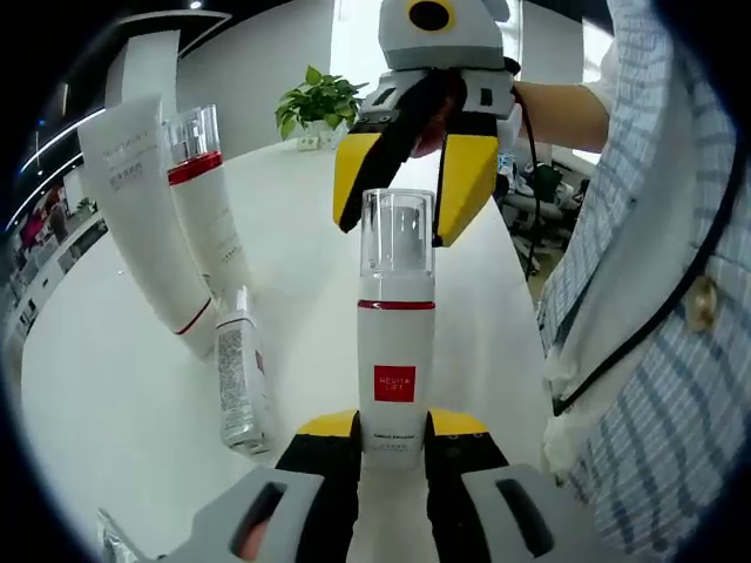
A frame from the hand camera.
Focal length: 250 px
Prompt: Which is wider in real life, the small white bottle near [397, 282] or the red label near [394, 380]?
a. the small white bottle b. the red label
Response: a

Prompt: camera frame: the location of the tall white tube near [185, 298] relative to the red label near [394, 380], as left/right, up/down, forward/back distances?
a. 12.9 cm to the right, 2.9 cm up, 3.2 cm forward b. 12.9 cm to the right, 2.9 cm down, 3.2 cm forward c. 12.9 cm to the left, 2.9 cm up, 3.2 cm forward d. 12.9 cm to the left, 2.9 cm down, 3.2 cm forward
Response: c

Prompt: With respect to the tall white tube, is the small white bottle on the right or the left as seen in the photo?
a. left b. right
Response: b

